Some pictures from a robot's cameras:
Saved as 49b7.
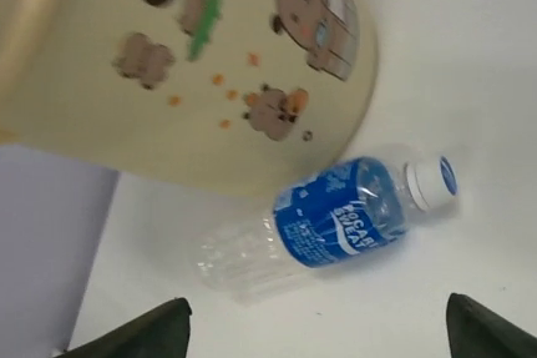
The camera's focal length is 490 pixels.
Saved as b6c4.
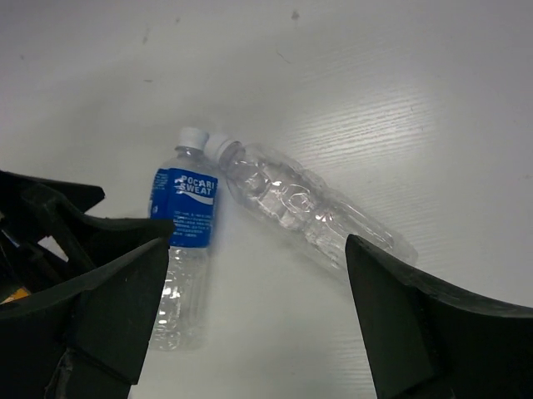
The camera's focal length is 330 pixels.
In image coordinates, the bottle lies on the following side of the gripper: left.
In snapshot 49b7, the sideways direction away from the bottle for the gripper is left.
